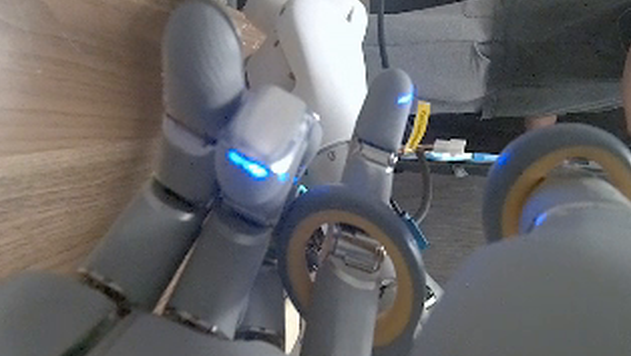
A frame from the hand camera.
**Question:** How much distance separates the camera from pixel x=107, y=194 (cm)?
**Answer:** 30.1 centimeters

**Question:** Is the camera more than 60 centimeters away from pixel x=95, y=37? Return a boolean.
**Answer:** false

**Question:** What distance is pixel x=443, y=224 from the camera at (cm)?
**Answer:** 197.9 centimeters

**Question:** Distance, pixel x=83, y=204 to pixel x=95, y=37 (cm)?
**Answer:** 9.6 centimeters

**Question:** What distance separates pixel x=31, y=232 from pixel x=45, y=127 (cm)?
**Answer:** 5.4 centimeters

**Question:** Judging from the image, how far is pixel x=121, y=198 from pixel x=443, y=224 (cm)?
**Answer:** 181.6 centimeters

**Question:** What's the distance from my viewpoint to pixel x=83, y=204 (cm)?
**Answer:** 27.9 centimeters

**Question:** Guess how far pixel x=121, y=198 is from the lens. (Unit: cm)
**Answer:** 31.3 centimeters

